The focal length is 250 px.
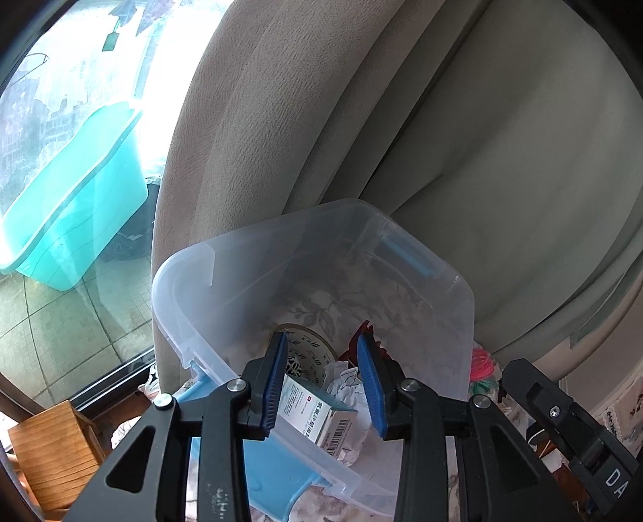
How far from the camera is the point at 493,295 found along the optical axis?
1.377 feet

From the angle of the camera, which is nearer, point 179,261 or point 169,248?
point 179,261

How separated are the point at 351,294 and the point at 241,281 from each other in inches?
9.87

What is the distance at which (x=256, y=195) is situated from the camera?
0.162 m

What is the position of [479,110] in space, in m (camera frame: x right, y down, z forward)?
(0.264, -0.270, 0.275)

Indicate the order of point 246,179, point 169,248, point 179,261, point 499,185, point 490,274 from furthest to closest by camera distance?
point 490,274 → point 499,185 → point 169,248 → point 246,179 → point 179,261

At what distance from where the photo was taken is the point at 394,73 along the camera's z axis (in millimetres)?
159

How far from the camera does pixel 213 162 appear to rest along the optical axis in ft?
0.433

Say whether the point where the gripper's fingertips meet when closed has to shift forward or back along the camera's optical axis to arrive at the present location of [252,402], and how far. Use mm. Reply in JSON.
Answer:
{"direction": "back", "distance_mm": 61}

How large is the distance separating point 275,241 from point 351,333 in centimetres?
21.2

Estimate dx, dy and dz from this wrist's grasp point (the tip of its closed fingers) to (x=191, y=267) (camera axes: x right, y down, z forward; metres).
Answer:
(-0.075, -0.038, 0.000)

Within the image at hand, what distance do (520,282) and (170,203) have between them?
552 mm

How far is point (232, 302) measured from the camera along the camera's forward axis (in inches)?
8.08

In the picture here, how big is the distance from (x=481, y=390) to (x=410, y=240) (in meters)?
0.352

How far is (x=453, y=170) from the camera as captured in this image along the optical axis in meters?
0.353

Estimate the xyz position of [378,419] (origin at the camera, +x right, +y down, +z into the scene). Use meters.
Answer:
(0.019, 0.046, 0.067)

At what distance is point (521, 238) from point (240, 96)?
1.549 feet

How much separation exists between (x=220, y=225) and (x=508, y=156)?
0.419 m

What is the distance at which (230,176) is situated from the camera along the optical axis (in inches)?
5.45

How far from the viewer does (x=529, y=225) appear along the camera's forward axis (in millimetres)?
314

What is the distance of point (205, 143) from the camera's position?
0.411ft

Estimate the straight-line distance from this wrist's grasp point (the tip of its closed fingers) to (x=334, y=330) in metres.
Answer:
0.227

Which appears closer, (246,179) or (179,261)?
(179,261)

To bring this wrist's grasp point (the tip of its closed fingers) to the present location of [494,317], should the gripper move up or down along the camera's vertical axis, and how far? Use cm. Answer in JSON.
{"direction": "down", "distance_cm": 5.7}

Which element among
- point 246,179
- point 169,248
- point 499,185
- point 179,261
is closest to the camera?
point 179,261

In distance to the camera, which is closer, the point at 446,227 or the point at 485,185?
the point at 485,185

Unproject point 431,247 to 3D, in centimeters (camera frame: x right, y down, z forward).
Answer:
(21.7, -5.0, 44.4)
